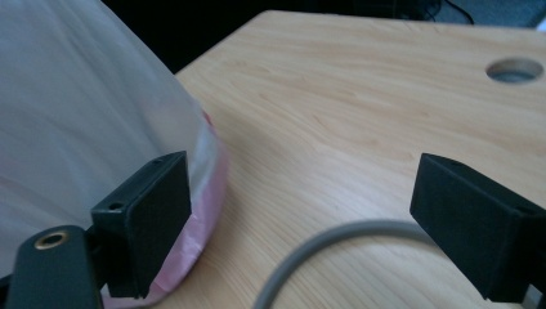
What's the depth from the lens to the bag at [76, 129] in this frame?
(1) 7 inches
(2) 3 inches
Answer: (1)
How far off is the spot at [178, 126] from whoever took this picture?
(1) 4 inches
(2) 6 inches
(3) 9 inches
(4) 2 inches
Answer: (3)
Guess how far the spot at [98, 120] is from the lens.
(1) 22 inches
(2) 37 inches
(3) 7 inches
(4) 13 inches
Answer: (3)
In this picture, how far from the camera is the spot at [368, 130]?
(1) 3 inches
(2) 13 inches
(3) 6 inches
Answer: (2)
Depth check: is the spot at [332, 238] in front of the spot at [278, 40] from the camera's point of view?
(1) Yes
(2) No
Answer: (1)
